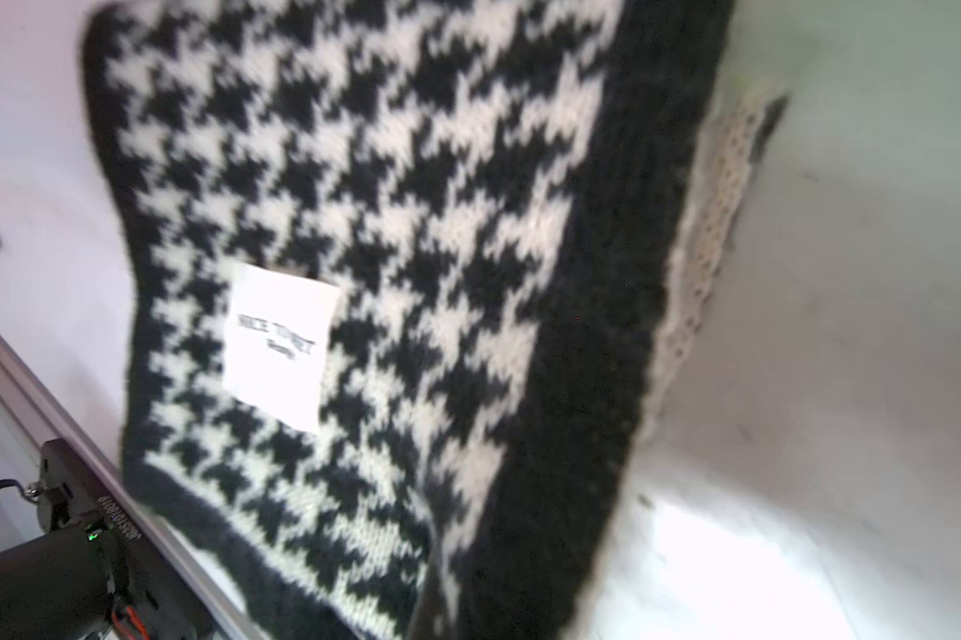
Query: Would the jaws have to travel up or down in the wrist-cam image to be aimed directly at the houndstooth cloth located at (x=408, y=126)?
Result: up
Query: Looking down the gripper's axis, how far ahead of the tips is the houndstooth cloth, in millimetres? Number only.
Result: 66
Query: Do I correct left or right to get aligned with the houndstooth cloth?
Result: left
